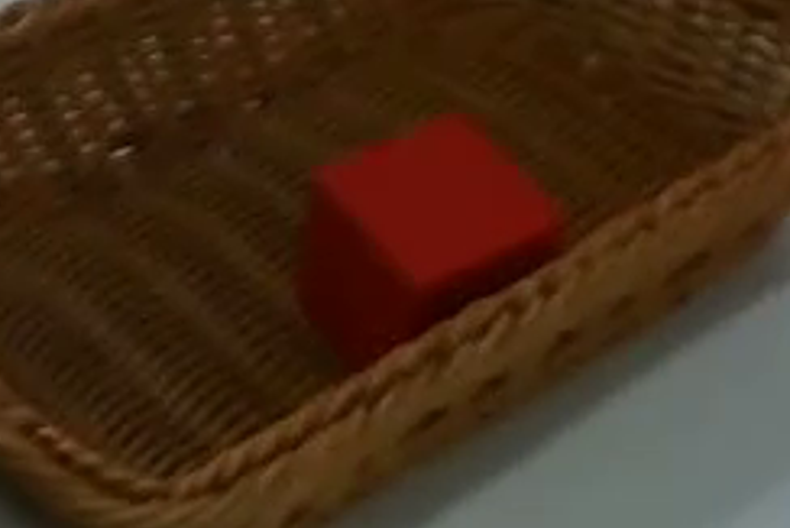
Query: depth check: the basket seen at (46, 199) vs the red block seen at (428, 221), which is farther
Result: The basket
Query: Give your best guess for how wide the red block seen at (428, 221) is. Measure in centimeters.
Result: Roughly 6.7 cm
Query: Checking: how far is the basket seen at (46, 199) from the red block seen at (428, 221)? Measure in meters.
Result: Roughly 0.135 m
